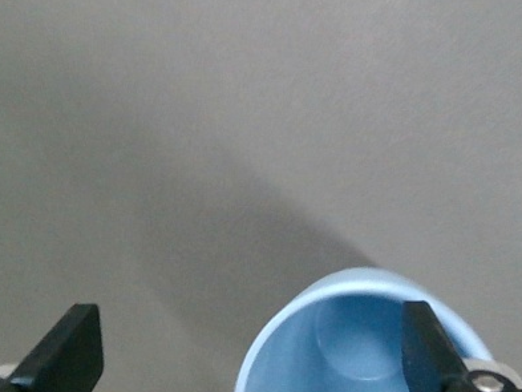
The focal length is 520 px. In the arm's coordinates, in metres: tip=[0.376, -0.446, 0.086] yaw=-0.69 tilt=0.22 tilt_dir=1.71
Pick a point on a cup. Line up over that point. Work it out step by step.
Cup: pixel (335, 376)
Where the gripper would land: (263, 321)
Gap right in the image ≈ 0.019 m
Gap up in the image ≈ -0.044 m
Image right, in the arm's axes = (cos(yaw), sin(yaw)) = (cos(-0.69), sin(-0.69)) = (0.771, -0.637)
Image up, in the arm's axes = (-sin(yaw), cos(yaw)) = (0.637, 0.771)
Move = gap right × image right + gap up × image up = 0.019 × (0.771, -0.637) + (-0.044) × (0.637, 0.771) = (-0.013, -0.046) m
New position = tip + move = (0.376, -0.446) + (-0.013, -0.046) = (0.363, -0.492) m
Distance to move = √((-0.013)² + (-0.046)²) = 0.048 m
Lined up already (within 0.02 m)? 0.048 ≥ 0.02, so no
